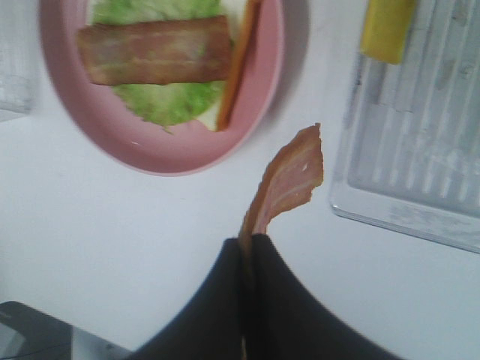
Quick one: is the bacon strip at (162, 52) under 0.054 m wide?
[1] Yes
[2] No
[1] Yes
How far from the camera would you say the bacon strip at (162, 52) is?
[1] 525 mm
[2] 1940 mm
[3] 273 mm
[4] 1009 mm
[3] 273 mm
